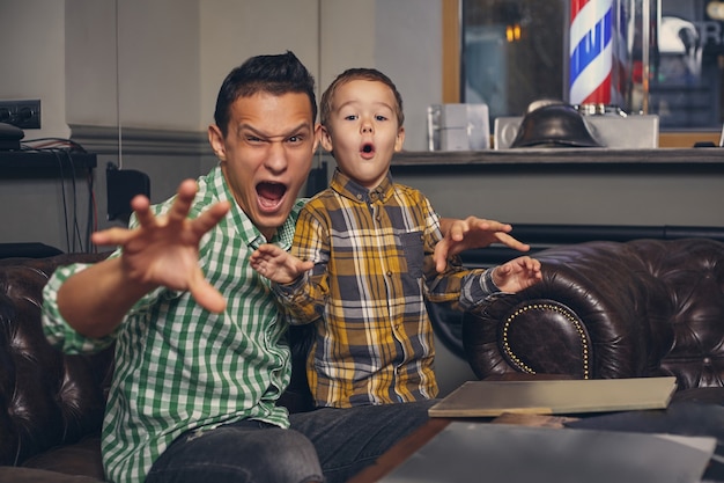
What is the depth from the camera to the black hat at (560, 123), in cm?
326.0
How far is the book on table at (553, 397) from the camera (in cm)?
161.5
